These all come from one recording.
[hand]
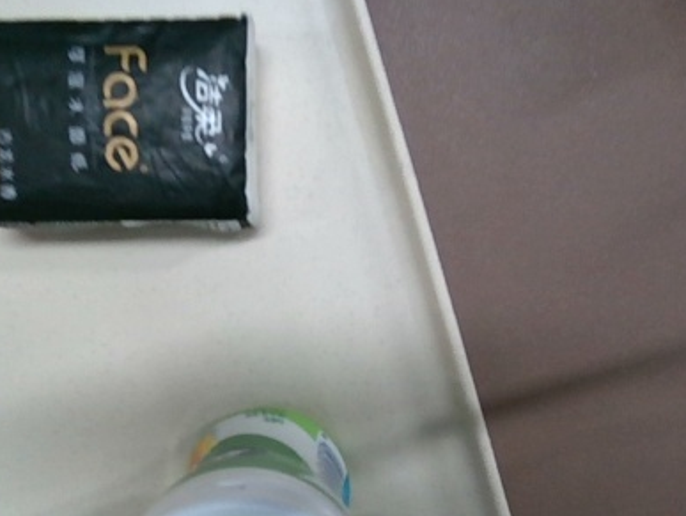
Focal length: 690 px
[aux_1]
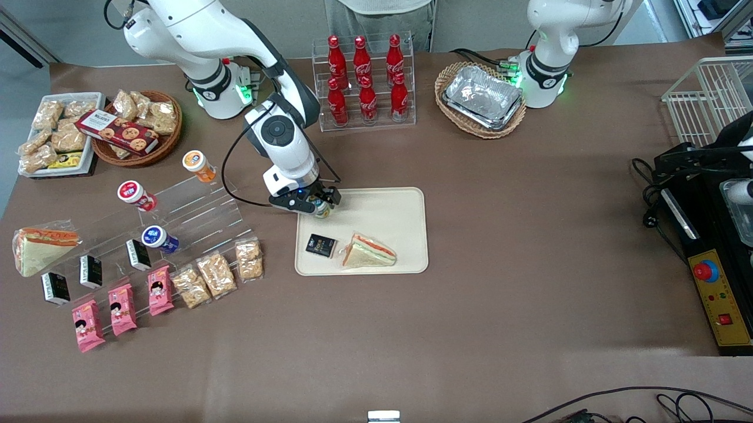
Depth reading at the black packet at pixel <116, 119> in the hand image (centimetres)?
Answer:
17.5 centimetres
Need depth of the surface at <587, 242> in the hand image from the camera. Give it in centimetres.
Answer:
21.2 centimetres
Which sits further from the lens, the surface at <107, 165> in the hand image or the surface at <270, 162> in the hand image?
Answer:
the surface at <270, 162> in the hand image
